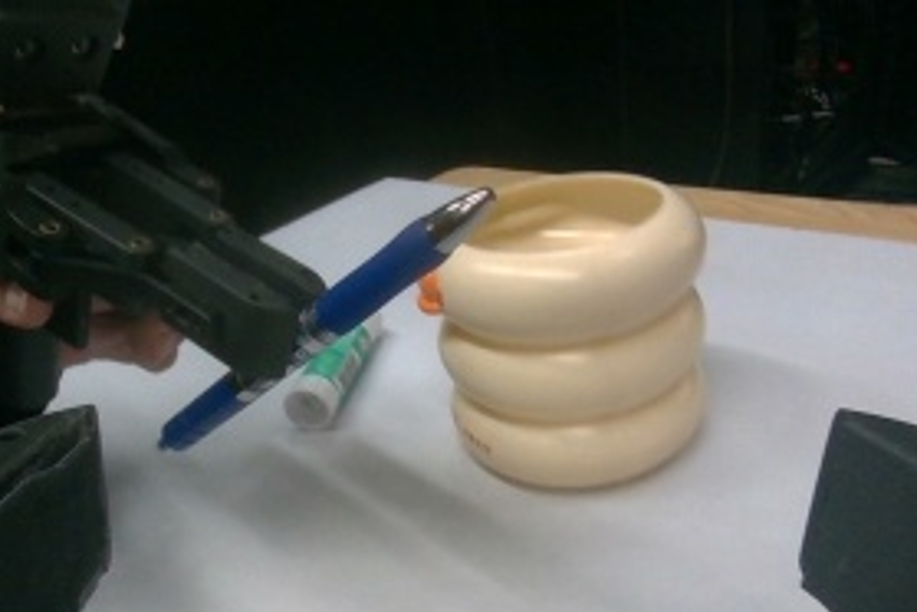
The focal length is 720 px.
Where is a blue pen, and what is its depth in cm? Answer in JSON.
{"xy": [432, 238], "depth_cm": 15.8}
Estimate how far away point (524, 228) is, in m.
0.31
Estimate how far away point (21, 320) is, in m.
0.21
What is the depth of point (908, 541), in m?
0.07
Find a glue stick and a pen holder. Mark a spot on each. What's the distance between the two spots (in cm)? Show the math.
Glue stick: at (330, 373), depth ≈ 36.2 cm
Pen holder: at (563, 294), depth ≈ 23.0 cm
Offset in the image plane ≈ 8.7 cm
Depth offset = 36.2 - 23.0 = 13.2 cm
Straight-line distance = √(offset in the image plane² + depth offset²) = √(8.7² + 13.2²) = 15.8 cm
